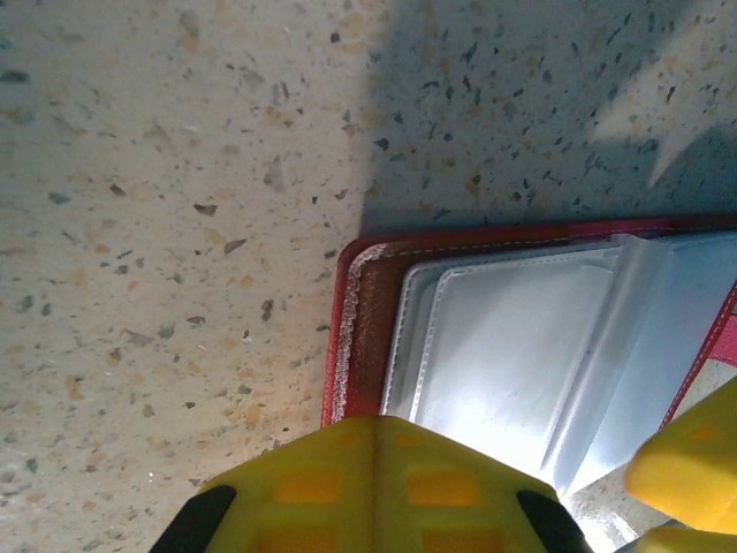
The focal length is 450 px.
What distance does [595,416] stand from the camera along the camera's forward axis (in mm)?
139

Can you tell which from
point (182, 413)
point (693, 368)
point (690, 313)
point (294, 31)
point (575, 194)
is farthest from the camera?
point (693, 368)

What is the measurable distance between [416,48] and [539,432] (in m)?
0.110

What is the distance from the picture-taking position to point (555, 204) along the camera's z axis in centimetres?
10.3

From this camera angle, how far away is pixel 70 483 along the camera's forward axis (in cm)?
7.9

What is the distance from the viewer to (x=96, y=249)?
0.210 feet

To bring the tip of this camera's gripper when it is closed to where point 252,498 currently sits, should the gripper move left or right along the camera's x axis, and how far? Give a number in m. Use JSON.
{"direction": "left", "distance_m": 0.017}

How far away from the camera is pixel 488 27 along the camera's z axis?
76mm

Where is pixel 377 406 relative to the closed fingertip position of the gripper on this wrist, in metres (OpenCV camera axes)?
(0.001, -0.007, 0.001)

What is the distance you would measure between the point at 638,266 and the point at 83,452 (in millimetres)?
129

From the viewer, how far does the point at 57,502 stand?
80 mm

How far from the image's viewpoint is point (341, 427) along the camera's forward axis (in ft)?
0.270

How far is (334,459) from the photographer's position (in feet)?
0.233

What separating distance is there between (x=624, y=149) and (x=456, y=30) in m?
0.057

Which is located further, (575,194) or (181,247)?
(575,194)

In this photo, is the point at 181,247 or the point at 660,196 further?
the point at 660,196

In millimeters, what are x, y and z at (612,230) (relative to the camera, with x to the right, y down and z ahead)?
(61, -11, 112)

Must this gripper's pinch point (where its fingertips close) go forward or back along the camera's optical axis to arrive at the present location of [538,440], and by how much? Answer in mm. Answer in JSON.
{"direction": "forward", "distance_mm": 40}

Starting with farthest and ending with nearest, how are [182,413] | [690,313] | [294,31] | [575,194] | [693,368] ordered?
[693,368]
[690,313]
[575,194]
[182,413]
[294,31]

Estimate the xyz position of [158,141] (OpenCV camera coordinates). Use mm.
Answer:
(-29, -19, 61)

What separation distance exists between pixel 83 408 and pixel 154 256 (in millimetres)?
30

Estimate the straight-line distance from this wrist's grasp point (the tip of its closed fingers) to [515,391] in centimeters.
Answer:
4.3

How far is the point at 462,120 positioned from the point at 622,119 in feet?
0.148

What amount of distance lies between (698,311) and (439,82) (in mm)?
127

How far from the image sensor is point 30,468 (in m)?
0.074

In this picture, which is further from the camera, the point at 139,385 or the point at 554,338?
the point at 554,338

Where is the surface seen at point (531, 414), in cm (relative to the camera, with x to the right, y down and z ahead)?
(4.5, 3.8, 12.4)
